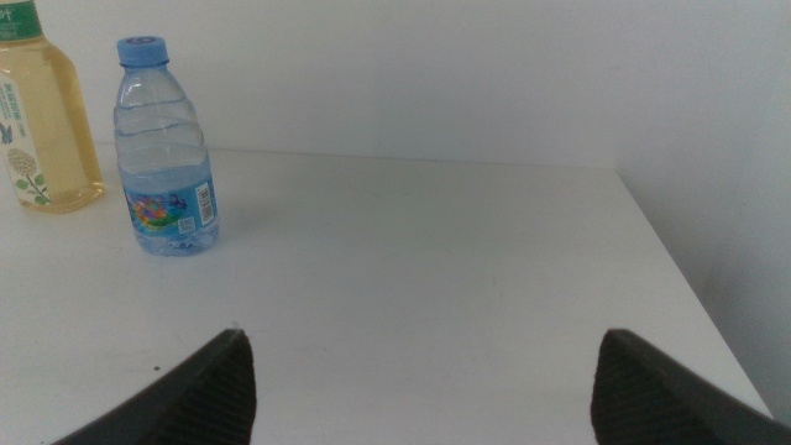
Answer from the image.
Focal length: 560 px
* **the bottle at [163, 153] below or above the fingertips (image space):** above
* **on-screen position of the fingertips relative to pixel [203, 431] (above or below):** above
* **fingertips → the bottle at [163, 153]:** 34 centimeters
